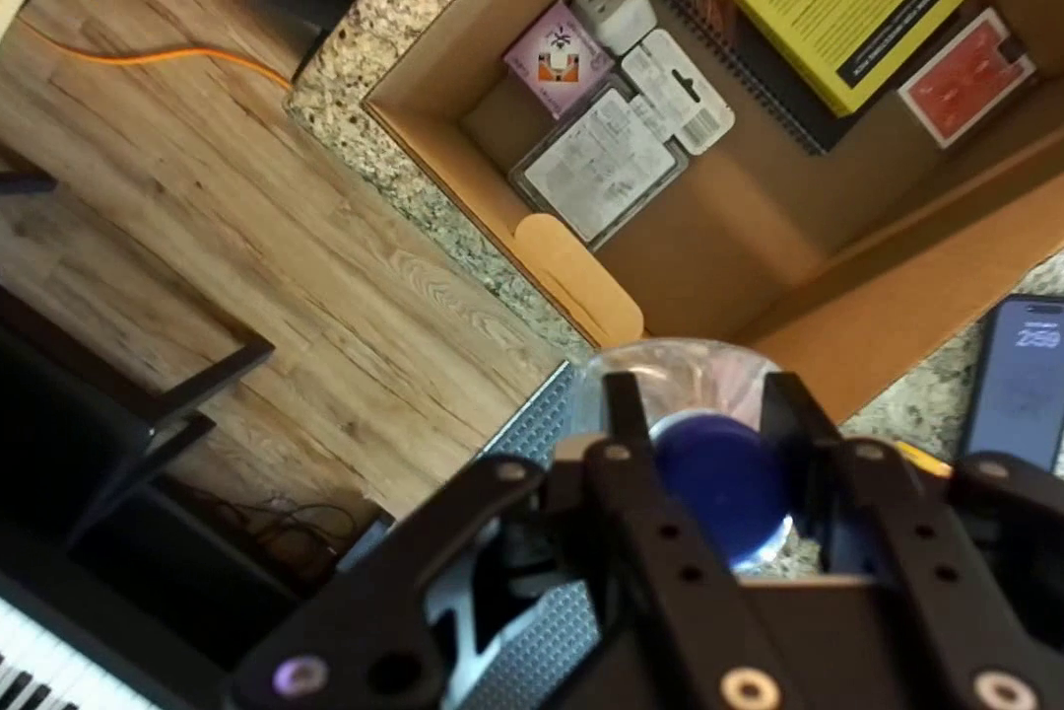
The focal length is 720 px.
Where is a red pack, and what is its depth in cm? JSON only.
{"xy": [965, 78], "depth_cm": 58.9}
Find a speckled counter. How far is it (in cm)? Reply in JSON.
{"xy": [910, 404], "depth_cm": 56.7}
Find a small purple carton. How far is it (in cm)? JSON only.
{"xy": [560, 62], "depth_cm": 54.8}
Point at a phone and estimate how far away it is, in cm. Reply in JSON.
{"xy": [1029, 380], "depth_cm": 53.9}
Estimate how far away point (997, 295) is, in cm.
39.8
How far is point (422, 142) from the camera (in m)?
0.409
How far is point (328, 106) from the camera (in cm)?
62.1
